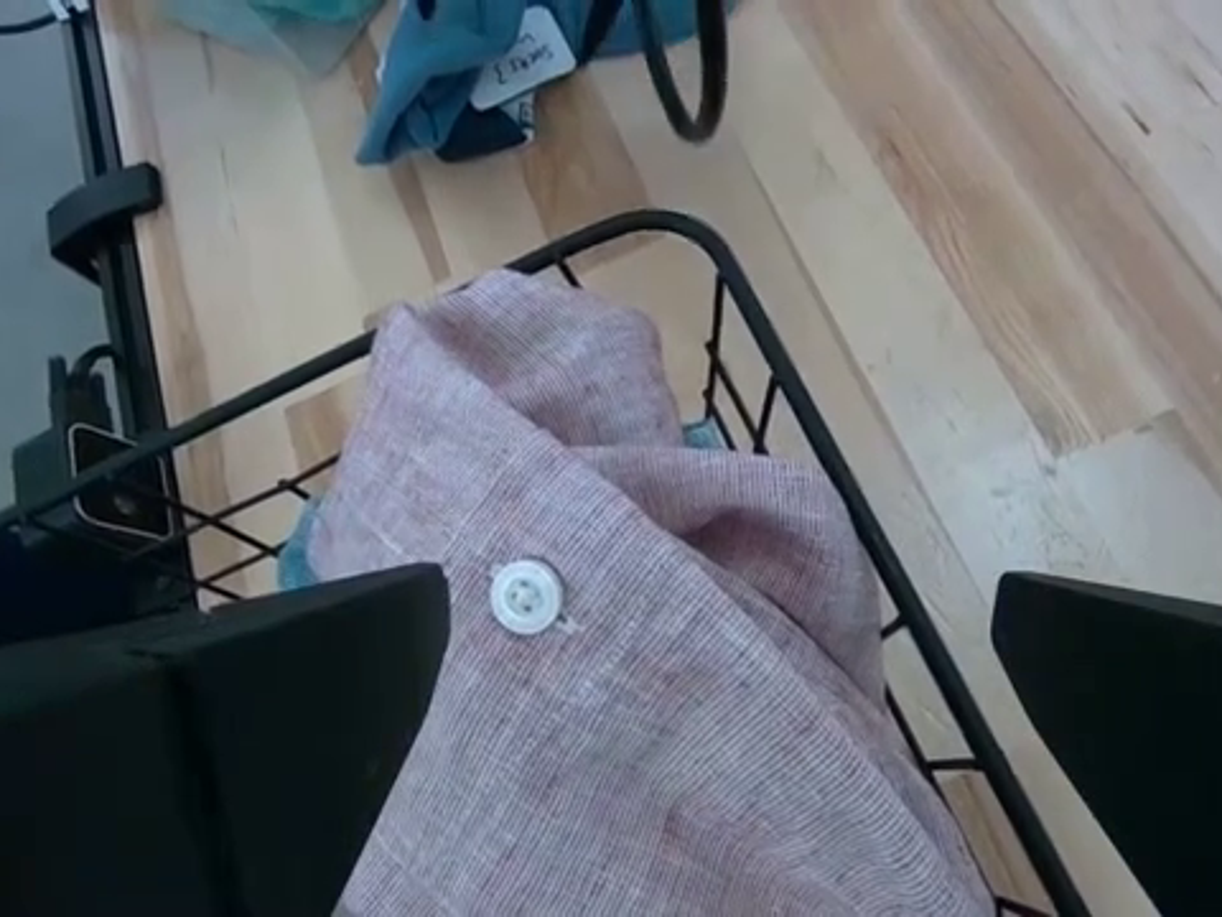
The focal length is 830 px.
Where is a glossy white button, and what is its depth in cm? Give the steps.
Pixel: (525, 589)
Edge pixels: (526, 561), (526, 635)
Size in the image = 635 − 561 = 74 px
Actual size ≈ 1.3 cm
Depth = focal length × actual size / size in the image = 830 × 1.3 / 74 = 14.6 cm
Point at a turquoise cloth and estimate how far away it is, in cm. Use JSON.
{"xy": [439, 49], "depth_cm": 31.8}
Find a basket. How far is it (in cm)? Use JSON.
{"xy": [21, 520], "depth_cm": 21.3}
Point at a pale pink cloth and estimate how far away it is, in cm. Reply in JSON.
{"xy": [660, 767], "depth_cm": 14.9}
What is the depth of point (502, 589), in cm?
14.7
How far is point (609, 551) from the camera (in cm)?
14.5
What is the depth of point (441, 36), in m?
0.32
